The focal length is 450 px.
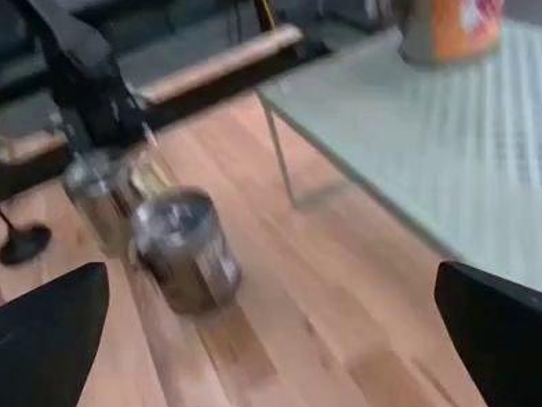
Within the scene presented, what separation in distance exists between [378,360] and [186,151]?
1.300 ft

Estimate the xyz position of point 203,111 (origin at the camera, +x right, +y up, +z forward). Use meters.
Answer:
(-0.108, 0.147, 0.705)

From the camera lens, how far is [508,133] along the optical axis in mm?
293

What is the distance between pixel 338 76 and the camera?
0.400 meters

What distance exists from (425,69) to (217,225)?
216 mm

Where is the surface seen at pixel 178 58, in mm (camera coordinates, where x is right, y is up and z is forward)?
(-689, 1074, 3269)

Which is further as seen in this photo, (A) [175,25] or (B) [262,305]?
(A) [175,25]

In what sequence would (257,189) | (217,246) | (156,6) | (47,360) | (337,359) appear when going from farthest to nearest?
(156,6), (257,189), (217,246), (337,359), (47,360)

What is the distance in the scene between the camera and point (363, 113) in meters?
0.347

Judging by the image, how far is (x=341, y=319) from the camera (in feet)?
1.223

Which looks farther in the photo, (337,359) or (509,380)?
(337,359)

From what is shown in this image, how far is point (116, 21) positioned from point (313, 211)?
67.6 centimetres

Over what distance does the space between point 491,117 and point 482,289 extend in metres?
0.250

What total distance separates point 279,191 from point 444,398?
274 millimetres

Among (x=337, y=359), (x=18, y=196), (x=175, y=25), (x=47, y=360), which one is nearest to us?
(x=47, y=360)

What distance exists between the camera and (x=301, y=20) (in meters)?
3.217

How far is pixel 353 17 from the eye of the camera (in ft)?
10.146

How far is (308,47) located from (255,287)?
1.581 ft

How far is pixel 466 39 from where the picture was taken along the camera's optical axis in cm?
35.0

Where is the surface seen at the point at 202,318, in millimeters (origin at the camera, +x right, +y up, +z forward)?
(-63, -103, 401)

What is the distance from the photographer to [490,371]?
0.092 meters

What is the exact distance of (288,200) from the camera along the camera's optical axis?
19.66 inches

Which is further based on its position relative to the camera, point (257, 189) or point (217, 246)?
point (257, 189)
